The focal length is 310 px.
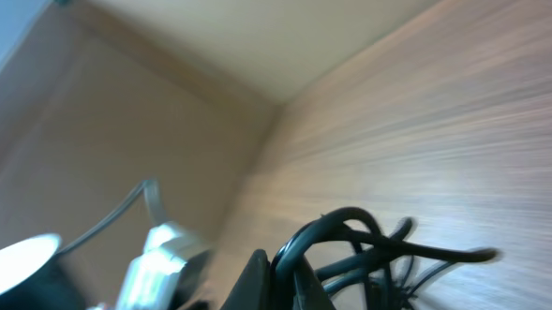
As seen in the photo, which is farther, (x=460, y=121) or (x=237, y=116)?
(x=237, y=116)

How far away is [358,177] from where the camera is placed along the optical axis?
413mm

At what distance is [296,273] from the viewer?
76mm

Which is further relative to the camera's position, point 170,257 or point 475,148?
point 475,148

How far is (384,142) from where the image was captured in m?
0.399

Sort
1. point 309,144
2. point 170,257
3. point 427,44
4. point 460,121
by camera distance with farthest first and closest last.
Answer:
1. point 309,144
2. point 427,44
3. point 460,121
4. point 170,257

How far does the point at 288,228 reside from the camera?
20.69 inches

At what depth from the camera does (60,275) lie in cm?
20.6

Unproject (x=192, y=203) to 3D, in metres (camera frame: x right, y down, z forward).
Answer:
(-0.253, 0.148, 0.927)

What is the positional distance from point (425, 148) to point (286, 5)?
1.424ft

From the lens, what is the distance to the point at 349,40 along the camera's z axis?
625mm

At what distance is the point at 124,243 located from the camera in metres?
0.864

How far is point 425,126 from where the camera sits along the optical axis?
34.4 cm

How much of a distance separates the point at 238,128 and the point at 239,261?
1.540 ft

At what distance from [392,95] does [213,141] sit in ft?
2.120

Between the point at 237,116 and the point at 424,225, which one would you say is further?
the point at 237,116

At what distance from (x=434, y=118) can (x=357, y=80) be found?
0.852 ft

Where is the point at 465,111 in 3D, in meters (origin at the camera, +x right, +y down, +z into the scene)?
(0.192, -0.044, 0.302)

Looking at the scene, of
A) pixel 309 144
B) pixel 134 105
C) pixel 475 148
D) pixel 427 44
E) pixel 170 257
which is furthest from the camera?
pixel 134 105

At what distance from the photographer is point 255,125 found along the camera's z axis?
101.5 centimetres

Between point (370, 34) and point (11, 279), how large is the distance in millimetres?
611

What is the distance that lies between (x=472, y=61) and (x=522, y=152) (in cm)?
14.1

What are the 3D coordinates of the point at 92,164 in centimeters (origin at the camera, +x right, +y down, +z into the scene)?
(-52.2, 2.7, 86.7)
